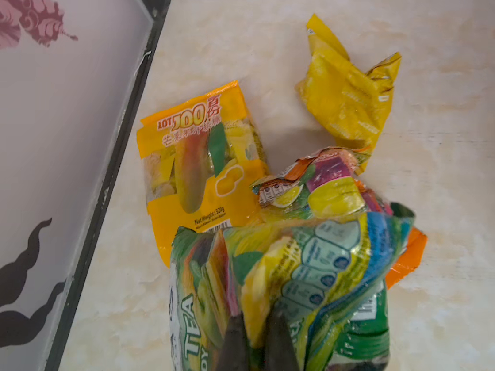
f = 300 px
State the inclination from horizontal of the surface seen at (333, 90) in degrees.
About 68 degrees.

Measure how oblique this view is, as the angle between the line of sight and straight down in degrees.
About 24 degrees.

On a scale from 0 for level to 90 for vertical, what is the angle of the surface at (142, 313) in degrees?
About 0 degrees.

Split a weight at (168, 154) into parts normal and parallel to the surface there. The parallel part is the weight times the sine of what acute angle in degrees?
About 11 degrees.

